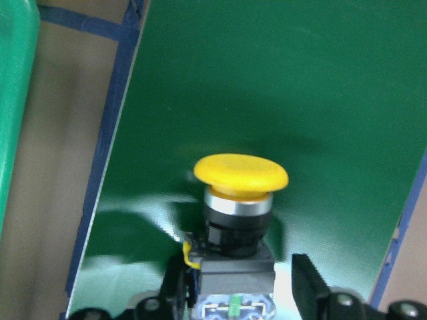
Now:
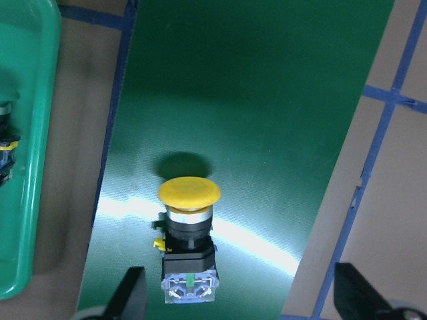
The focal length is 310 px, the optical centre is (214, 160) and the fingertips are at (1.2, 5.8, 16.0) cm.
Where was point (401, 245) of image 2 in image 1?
out of view
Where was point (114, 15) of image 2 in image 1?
[109, 22]
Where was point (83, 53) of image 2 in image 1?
[67, 66]
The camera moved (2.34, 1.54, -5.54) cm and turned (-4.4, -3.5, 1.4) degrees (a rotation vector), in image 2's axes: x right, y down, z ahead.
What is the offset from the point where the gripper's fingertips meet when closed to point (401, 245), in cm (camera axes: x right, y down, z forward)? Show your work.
In image 1: out of view, so can't triangulate
Estimated depth ≈ 32.7 cm
Right of the camera = (x - centre x) · depth / focal length = (401 - 214) · 32.7 / 310 = 19.7 cm
Down from the camera = (y - centre y) · depth / focal length = (245 - 160) · 32.7 / 310 = 9.0 cm
Offset = (right, down, depth) - fingertips = (19.7, 9.0, 32.7) - (1.2, 5.8, 16.0) = (18.5, 3.2, 16.7) cm
Is that point where the fingertips would close? no
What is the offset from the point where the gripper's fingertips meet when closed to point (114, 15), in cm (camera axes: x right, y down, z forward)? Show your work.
In image 1: (109, 22)
Lens distortion: small
With the camera's turn undone = (109, 22) rotated by (4.4, 3.5, -1.4) degrees = (123, -2)
Disparity in y = -2 - 15 = -17 px
Pixels from centre = -2 - 160 = -162 px
Depth = (focal length · move down - pixels from centre · move ahead) / disparity = (310 · 1.54 - (-162) · (-5.54)) / (-17) = (477.4 - 897.48) / (-17) = -420.08 / (-17) = 24.7 cm
Right of the camera = (x - centre x) · depth / focal length = (114 - 214) · 24.7 / 310 = -8.0 cm
Down from the camera = (y - centre y) · depth / focal length = (15 - 160) · 24.7 / 310 = -11.6 cm
Offset = (right, down, depth) - fingertips = (-8.0, -11.6, 24.7) - (1.2, 5.8, 16.0) = (-9.2, -17.4, 8.7) cm
Is that point where the fingertips would close? no
